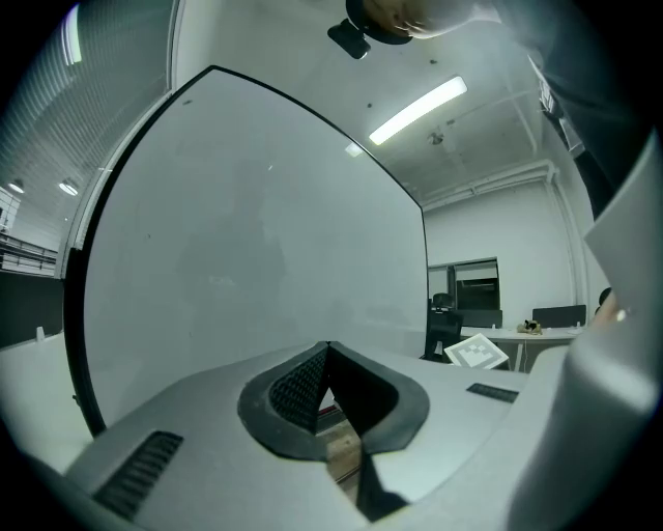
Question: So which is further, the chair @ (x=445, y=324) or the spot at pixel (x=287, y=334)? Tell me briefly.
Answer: I think the chair @ (x=445, y=324).

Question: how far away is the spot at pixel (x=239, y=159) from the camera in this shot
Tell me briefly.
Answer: About 8.6 inches.

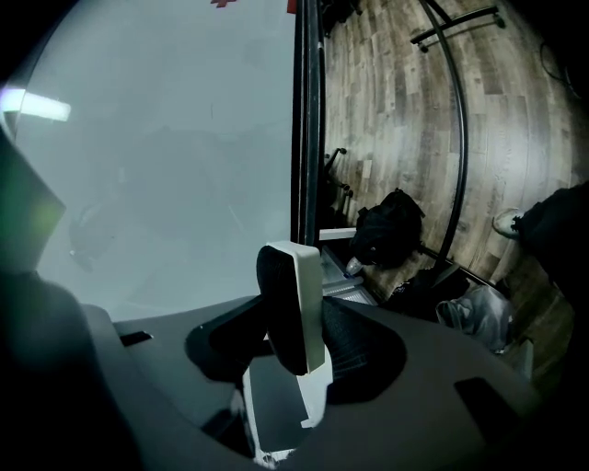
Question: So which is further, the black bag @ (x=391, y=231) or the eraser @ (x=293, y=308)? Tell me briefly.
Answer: I think the black bag.

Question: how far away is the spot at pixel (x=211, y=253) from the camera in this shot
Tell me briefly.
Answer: About 5.0 inches.

